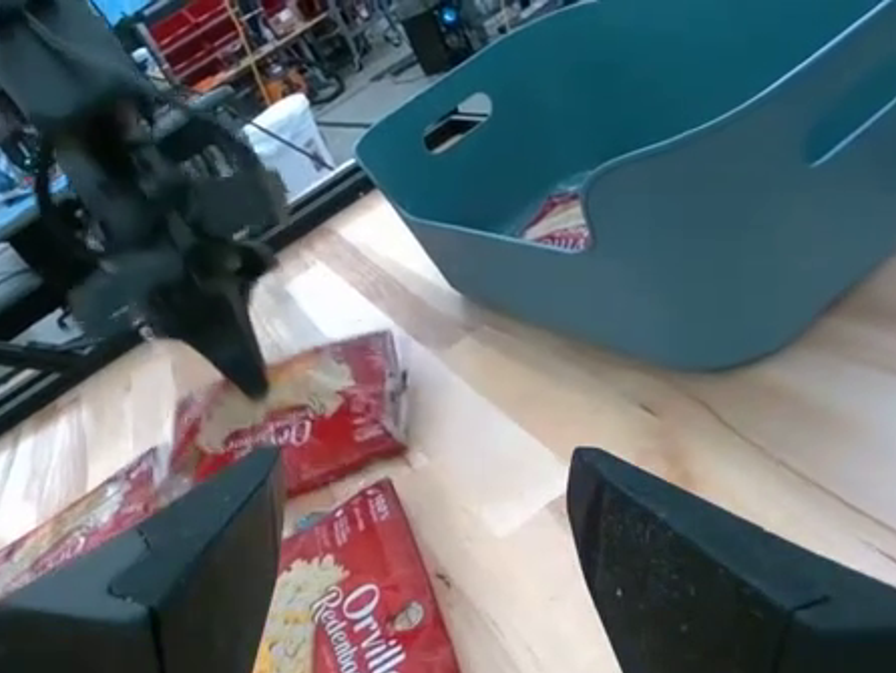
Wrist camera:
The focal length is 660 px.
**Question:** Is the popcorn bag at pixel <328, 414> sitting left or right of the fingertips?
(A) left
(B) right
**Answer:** A

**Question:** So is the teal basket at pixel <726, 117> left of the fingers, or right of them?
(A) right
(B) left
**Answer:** A

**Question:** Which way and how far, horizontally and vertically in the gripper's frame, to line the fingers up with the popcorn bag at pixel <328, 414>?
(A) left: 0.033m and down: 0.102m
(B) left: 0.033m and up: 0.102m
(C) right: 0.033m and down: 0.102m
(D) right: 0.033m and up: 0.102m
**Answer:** A

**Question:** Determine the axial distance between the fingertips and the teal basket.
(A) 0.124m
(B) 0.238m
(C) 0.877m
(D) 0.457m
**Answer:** A

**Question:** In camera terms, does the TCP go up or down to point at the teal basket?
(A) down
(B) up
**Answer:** B

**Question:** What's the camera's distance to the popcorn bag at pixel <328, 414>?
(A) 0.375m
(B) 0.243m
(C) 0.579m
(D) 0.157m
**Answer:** A

